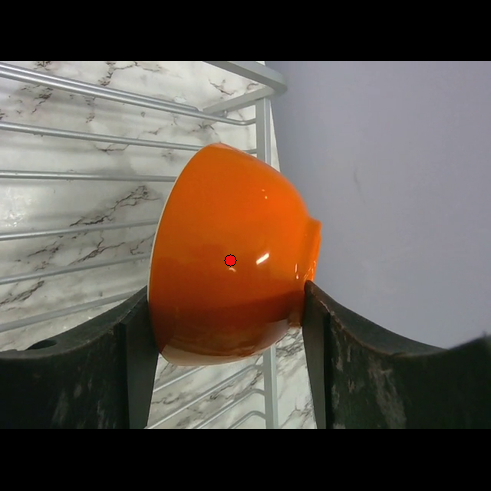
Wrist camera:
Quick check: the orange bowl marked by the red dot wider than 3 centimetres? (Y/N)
Y.

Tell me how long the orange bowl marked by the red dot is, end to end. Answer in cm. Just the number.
9.4

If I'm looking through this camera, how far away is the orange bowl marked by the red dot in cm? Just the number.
11.1

